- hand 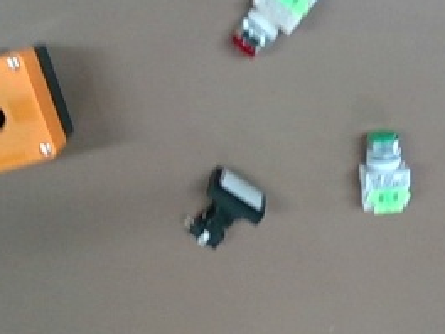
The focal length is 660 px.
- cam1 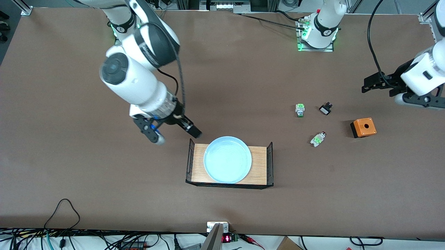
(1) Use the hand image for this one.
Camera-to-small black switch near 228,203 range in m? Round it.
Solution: 0.52
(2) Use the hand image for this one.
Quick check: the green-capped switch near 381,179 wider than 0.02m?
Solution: yes
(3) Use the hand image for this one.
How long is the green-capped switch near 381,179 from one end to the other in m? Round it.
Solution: 0.07
